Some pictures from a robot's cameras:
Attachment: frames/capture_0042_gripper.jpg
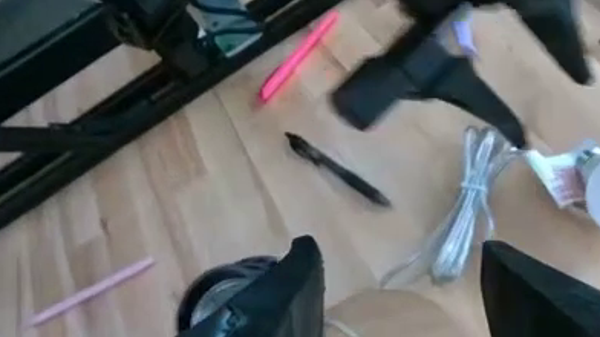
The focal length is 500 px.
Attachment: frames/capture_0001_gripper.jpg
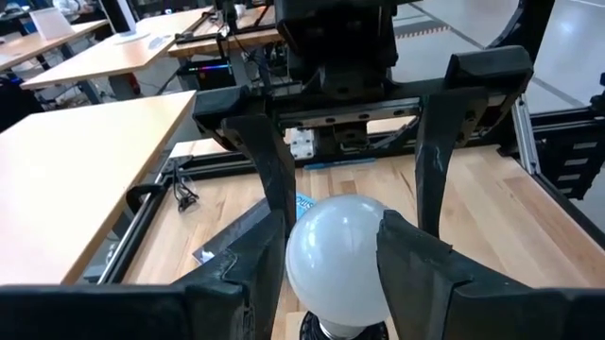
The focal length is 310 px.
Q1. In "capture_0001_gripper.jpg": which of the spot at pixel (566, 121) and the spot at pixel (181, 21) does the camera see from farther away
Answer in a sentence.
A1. Of the two, the spot at pixel (566, 121) and the spot at pixel (181, 21), the farther is the spot at pixel (181, 21).

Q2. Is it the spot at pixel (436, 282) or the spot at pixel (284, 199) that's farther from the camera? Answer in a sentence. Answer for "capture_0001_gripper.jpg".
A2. Given the spot at pixel (436, 282) and the spot at pixel (284, 199), the farther one from the lens is the spot at pixel (284, 199).

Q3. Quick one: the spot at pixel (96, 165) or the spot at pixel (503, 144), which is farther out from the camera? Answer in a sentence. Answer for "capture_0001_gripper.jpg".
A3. Measured from the camera, the farther of the spot at pixel (503, 144) and the spot at pixel (96, 165) is the spot at pixel (96, 165).

